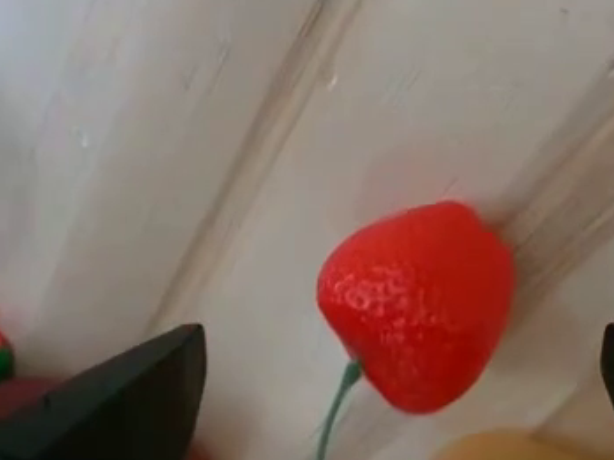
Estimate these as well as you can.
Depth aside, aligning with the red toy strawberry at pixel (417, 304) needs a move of 1 mm right and 8 mm up.
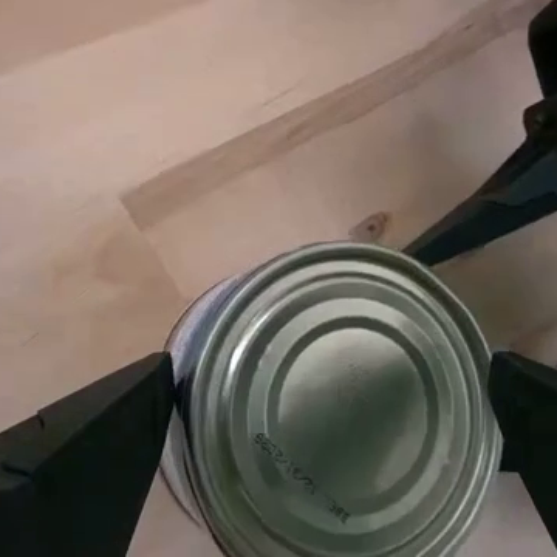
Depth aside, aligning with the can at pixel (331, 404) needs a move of 1 mm left and 10 mm down.
